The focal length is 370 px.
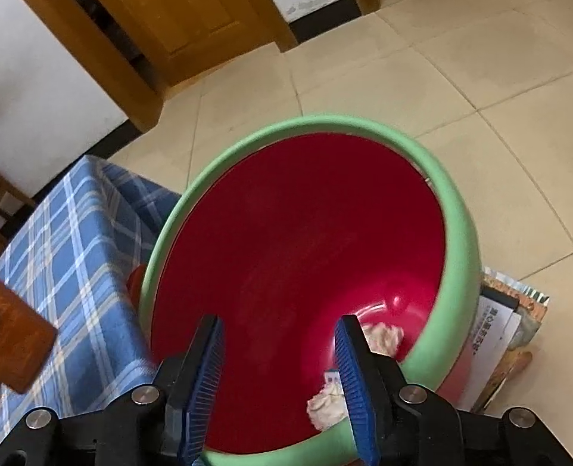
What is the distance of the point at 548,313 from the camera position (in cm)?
54.4

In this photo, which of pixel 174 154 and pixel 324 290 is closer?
pixel 324 290

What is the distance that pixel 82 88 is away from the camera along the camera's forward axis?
1670 millimetres

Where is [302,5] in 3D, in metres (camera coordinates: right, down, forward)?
(0.080, -1.075, 1.511)

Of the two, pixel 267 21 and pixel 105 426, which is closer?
pixel 105 426

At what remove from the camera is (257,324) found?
37.6 centimetres

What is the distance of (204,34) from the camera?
6.038 feet

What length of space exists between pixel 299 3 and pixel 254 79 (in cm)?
43.6

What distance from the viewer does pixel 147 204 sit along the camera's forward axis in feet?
1.80

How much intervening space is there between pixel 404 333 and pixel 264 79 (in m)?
1.47

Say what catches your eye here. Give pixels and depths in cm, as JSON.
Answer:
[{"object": "green-rimmed red bin", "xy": [461, 239], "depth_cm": 15.7}]

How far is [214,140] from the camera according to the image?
146.6cm

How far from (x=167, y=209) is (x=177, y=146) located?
114.2 cm

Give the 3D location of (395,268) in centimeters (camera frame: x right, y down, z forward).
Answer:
(11.9, 3.9, 39.0)

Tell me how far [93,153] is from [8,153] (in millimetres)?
636

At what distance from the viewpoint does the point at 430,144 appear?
0.92 metres

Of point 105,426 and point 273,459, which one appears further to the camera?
point 273,459

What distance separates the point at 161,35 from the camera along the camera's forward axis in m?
1.85
